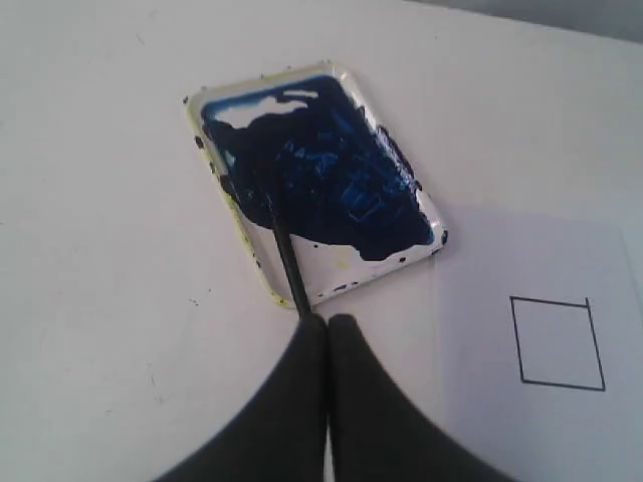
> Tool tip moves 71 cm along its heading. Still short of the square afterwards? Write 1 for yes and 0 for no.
0
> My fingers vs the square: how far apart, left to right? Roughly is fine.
22 cm to the right.
